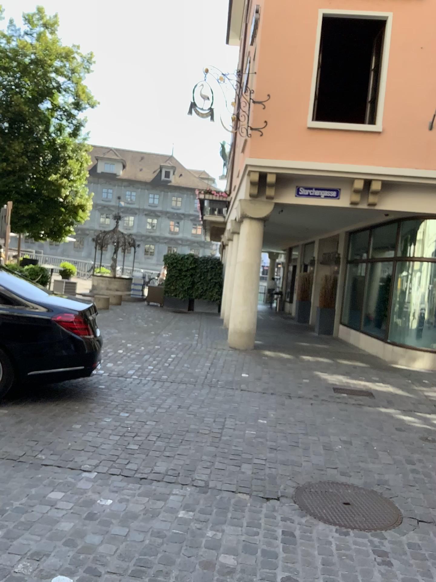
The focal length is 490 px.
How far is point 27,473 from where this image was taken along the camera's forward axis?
3.39 meters

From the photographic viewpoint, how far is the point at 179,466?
3713mm

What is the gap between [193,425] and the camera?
466cm

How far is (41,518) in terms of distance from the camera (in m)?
2.80

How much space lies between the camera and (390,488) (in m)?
3.67

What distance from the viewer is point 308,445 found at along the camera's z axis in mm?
4363

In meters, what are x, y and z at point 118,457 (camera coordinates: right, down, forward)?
(-0.78, 1.30, 3.79)

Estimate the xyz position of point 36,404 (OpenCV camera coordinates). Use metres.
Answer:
(-1.83, 1.16, 4.90)

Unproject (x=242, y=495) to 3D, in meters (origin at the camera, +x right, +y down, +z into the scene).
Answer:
(0.16, 1.40, 3.32)

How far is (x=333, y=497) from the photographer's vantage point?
3445 millimetres

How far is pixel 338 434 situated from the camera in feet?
15.4

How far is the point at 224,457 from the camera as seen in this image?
3.96m

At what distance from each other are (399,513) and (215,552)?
4.63 ft

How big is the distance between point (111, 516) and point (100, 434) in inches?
55.8
